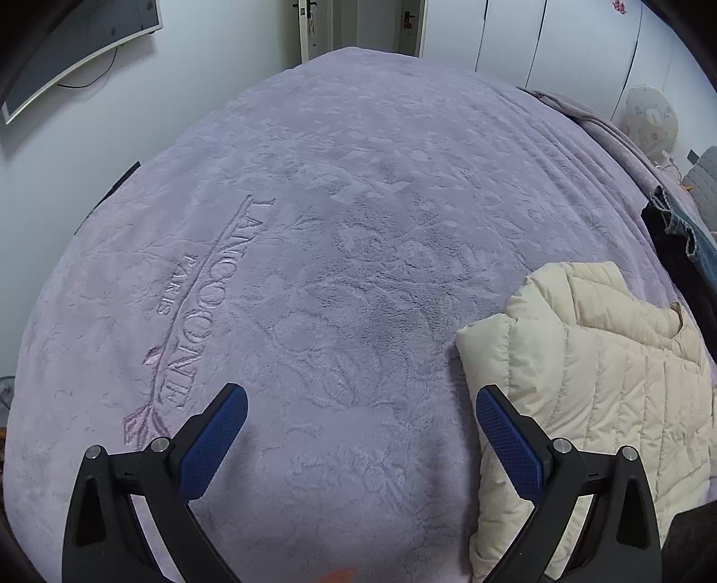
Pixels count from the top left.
As the crow flies, the purple embroidered bed cover at 313,202 to the spot at pixel 135,215 is 7.6in.
The camera sees the purple embroidered bed cover at 313,202 at a depth of 9.0in.
The direct distance between the spot at pixel 439,535 and the spot at pixel 381,333 works out to 5.0in.
The camera depth at the spot at pixel 381,333 is 6.6in.
Along the camera's viewing axis, the spot at pixel 284,302 is 6.9in out.
From where the picture was taken, the spot at pixel 135,215 is about 8.0in away.
